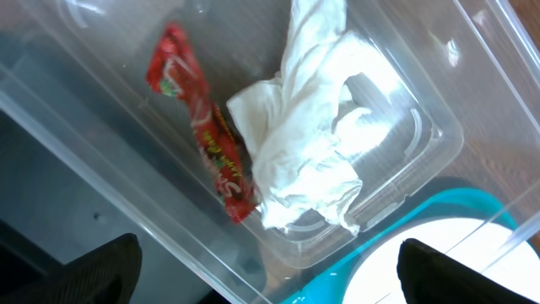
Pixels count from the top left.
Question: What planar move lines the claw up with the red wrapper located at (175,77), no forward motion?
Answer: left by 67 millimeters, up by 36 millimeters

